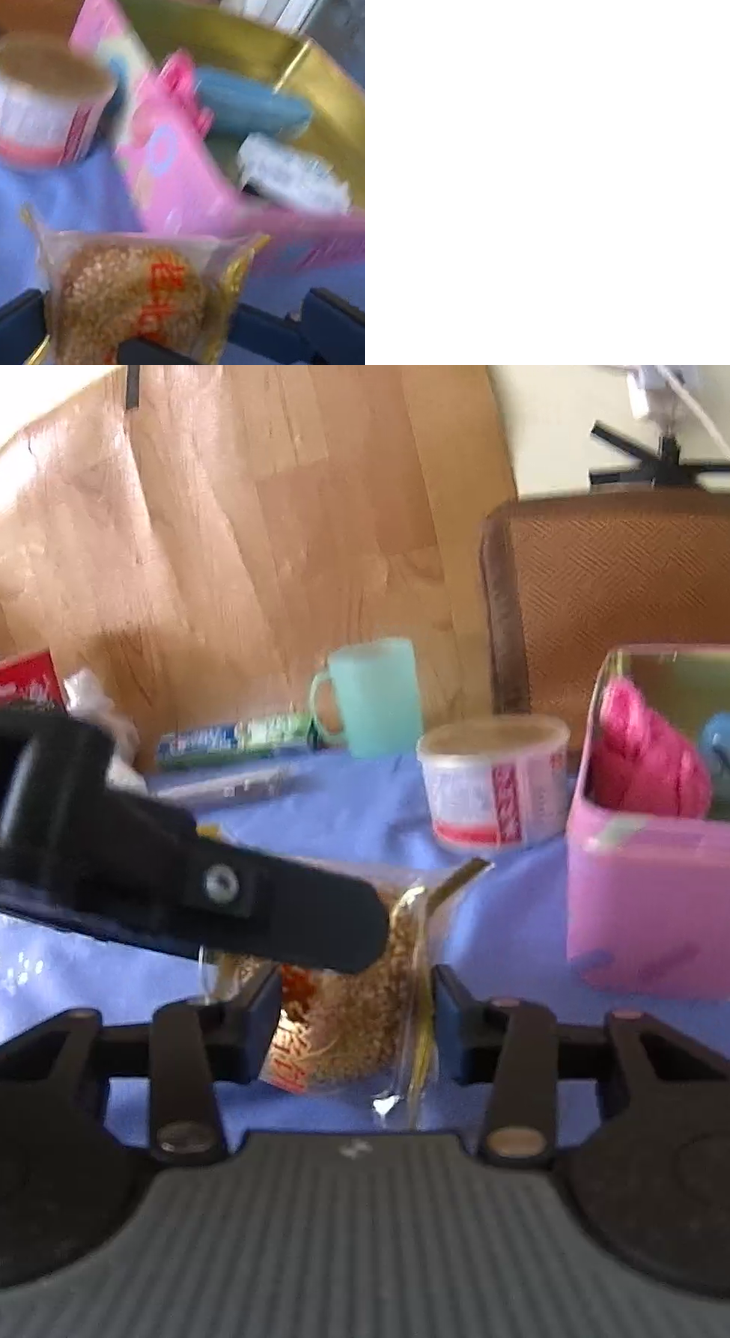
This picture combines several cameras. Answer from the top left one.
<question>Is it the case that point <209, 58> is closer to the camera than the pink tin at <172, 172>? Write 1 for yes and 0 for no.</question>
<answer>0</answer>
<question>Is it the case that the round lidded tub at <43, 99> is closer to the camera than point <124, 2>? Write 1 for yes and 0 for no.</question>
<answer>1</answer>
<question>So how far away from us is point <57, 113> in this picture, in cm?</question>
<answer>26.1 cm.</answer>
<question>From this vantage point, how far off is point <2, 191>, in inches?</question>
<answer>9.9 in.</answer>
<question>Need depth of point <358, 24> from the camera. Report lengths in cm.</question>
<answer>63.2 cm.</answer>
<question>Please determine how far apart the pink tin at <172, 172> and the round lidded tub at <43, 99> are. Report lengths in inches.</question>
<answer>3.4 in.</answer>
